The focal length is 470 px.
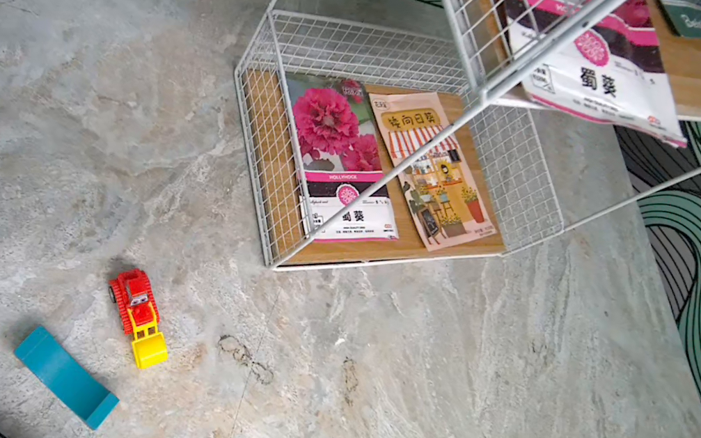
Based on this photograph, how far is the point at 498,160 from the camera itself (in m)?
0.67

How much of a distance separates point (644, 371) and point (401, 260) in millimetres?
377

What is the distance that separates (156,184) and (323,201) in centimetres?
16.7

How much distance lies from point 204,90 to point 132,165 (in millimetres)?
112

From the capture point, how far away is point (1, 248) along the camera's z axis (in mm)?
299

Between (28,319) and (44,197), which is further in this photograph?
(44,197)

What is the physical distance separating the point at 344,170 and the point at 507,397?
284 millimetres

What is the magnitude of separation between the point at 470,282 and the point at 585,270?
0.660ft

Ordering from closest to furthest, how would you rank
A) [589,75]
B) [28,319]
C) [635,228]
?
[589,75] → [28,319] → [635,228]

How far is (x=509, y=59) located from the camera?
0.794 feet

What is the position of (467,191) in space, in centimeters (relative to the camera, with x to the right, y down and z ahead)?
(12.8, -2.7, 60.5)

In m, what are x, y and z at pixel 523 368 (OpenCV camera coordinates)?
(0.182, 0.157, 0.566)

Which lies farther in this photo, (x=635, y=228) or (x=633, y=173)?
(x=633, y=173)

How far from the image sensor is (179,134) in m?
0.42

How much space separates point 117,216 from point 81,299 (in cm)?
7.3

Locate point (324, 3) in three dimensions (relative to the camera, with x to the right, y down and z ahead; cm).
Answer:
(-3.8, -24.3, 60.4)

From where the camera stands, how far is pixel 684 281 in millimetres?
833

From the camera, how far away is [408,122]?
1.931ft

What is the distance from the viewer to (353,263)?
0.47m

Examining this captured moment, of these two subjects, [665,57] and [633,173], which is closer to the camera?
[665,57]

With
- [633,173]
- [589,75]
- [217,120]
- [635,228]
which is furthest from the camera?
[633,173]

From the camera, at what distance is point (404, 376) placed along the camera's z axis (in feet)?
1.56

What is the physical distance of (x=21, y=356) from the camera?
0.881 ft
